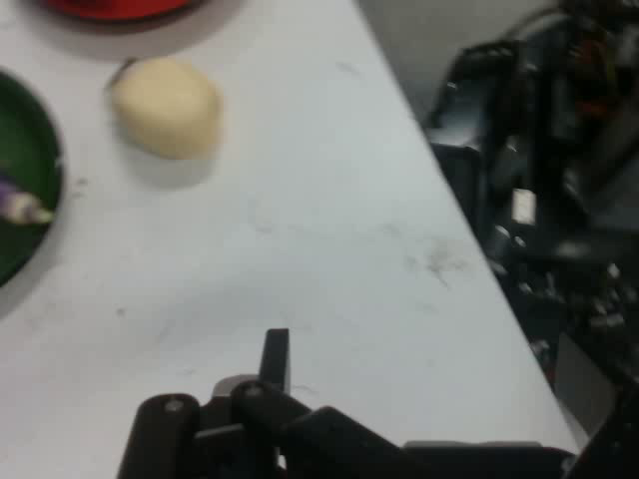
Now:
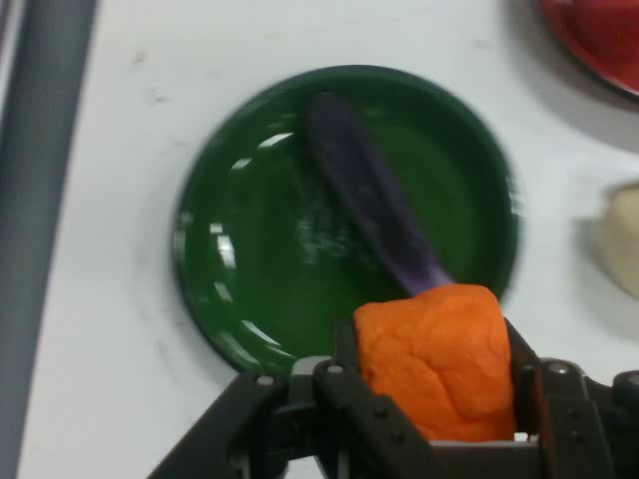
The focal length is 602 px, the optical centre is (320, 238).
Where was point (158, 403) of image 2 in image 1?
out of view
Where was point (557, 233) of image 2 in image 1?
[105, 133]
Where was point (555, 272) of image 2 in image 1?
[110, 161]
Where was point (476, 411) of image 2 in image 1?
out of view
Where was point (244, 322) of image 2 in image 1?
out of view
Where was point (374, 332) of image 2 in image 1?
out of view
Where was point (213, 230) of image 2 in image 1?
out of view
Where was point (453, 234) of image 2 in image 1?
[26, 159]
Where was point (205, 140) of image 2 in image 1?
out of view
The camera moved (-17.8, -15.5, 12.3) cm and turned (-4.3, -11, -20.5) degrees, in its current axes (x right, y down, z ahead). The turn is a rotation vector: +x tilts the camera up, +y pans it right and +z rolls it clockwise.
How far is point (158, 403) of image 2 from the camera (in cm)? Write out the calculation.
Same point in image 1: out of view, so can't triangulate
Depth by eye ≈ 38.7 cm
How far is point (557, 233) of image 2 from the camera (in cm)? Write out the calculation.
Same point in image 1: (105, 133)
Lens distortion: small
With the camera's turn undone = (105, 133) rotated by (4.3, 11, 20.5) degrees = (279, 44)
Disparity in x = 279 − 557 = -278 px
Pixels from centre = 279 − 320 = -41 px
Depth = (focal length × move right − pixels from centre × move ahead) ÷ disparity = (602 × (-17.8) − (-41) × 12.3) ÷ (-278) = (-10715.6 − (-504.3)) ÷ (-278) = -10211.3 ÷ (-278) = 36.7 cm
